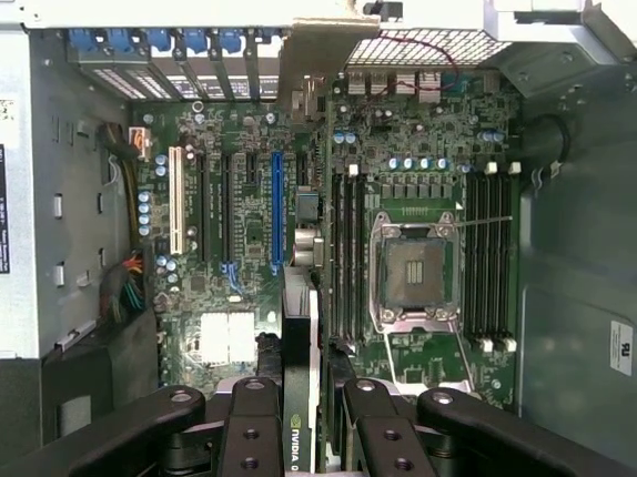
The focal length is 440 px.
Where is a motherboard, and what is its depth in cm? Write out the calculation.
Position in the image: (386, 194)
Edge pixels: (139, 234), (516, 240)
Size in pixels = √((516 - 139)² + (240 - 234)²) = 377 px
Actual size ≈ 31.5 cm
Depth = focal length · actual size / size in pixels = 440 · 31.5 / 377 = 36.8 cm
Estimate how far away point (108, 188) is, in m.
0.318
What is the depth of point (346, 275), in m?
0.366
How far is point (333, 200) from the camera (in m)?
0.363
